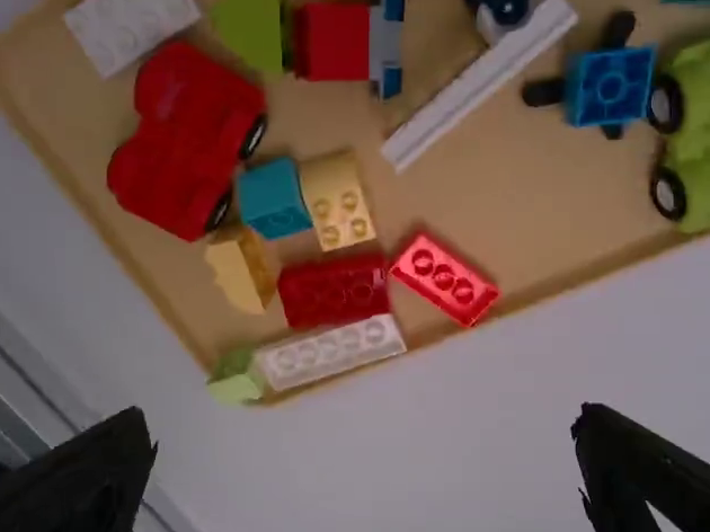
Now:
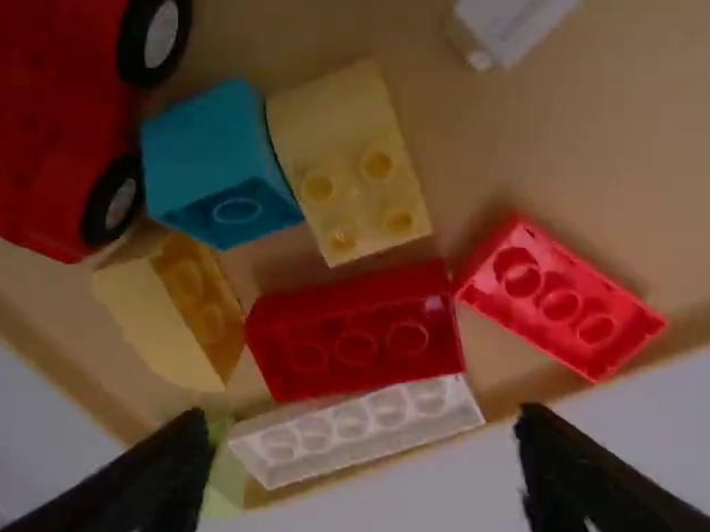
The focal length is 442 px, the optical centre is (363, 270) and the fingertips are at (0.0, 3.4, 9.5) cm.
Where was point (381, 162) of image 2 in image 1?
[351, 201]
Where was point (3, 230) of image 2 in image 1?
[165, 224]
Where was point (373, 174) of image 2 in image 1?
[348, 206]
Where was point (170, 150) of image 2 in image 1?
[252, 190]
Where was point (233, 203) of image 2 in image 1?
[280, 215]
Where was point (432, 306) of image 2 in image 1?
[374, 275]
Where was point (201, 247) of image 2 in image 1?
[256, 238]
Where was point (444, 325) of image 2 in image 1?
[381, 286]
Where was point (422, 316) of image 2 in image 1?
[369, 280]
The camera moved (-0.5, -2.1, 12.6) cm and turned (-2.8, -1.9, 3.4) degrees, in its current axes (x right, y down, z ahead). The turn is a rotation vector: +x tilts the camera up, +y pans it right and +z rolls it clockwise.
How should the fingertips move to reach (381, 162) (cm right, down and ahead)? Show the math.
In image 1: (351, 201)
Lens distortion: small, but there's too little parallax to triangulate reliably
Depth ≈ 11.3 cm
Right of the camera = (x − centre x) × depth / focal length = (381 − 363) × 11.3 / 442 = 0.5 cm
Down from the camera = (y − centre y) × depth / focal length = (162 − 270) × 11.3 / 442 = -2.8 cm
Offset = (right, down, depth) − fingertips = (0.5, -2.8, 11.3) − (0.0, 3.4, 9.5) = (0.5, -6.2, 1.8) cm
Is that point where the fingertips would close? no
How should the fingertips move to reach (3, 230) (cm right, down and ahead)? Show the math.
In image 1: (165, 224)
Lens distortion: small
With the camera's turn undone = (165, 224) rotated by (2.8, 1.9, -3.4) degrees = (178, 214)
Disparity in x = 178 − 3 = 175 px
Pixels from centre = 178 − 363 = -185 px
Depth = (focal length × move right − pixels from centre × move ahead) / disparity = (442 × (-0.5) − (-185) × 12.6) / 175 = (-221 − (-2331)) / 175 = 2110 / 175 = 12.1 cm
Right of the camera = (x − centre x) × depth / focal length = (3 − 363) × 12.1 / 442 = -9.9 cm
Down from the camera = (y − centre y) × depth / focal length = (230 − 270) × 12.1 / 442 = -1.1 cm
Offset = (right, down, depth) − fingertips = (-9.9, -1.1, 12.1) − (0.0, 3.4, 9.5) = (-9.9, -4.5, 2.6) cm
Is that point where the fingertips would close? no
